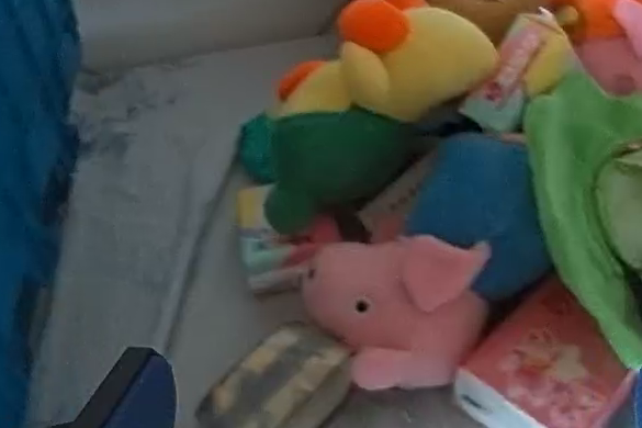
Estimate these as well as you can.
Q1. Edge to edge, how wide is the pink pig near 398,304?
A1. 110 millimetres

